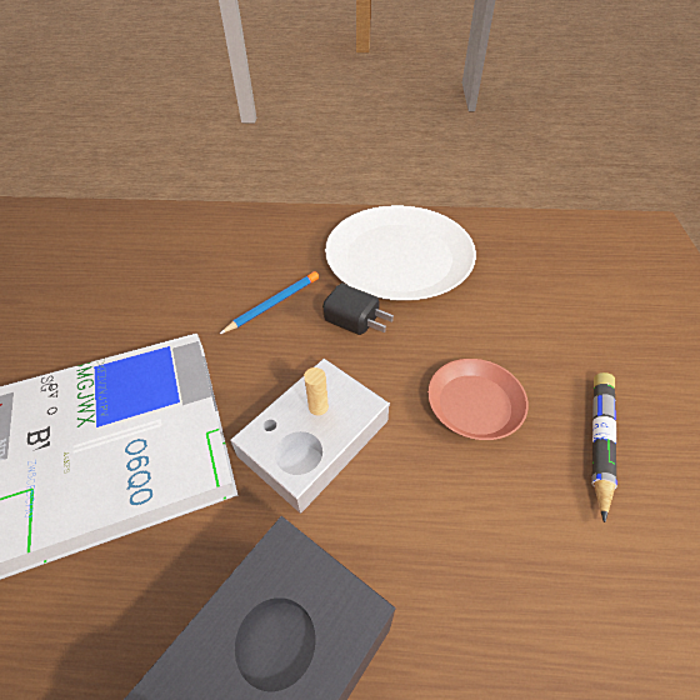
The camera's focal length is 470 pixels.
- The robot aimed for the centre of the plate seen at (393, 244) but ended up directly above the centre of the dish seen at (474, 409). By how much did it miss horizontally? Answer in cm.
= 16.5
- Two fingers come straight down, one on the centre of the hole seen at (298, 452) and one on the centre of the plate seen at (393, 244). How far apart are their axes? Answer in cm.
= 22.0
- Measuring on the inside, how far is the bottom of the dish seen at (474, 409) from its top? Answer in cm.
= 0.8
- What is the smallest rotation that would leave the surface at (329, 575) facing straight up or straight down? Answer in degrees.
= 0
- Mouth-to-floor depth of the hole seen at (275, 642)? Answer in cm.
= 0.9
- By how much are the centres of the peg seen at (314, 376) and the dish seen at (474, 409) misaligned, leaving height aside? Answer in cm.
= 10.7
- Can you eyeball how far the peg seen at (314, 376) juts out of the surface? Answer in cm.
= 3.3
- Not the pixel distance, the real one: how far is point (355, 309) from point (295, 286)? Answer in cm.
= 6.9
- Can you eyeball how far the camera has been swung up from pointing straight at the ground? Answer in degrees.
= 40
